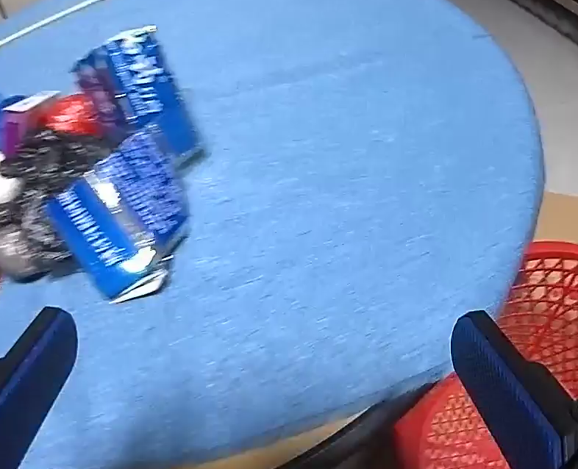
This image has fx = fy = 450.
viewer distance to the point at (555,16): 1672 mm
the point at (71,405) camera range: 203 mm
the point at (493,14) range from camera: 1870 mm
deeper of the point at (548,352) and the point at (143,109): the point at (548,352)
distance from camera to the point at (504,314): 333 mm
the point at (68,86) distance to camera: 449 mm
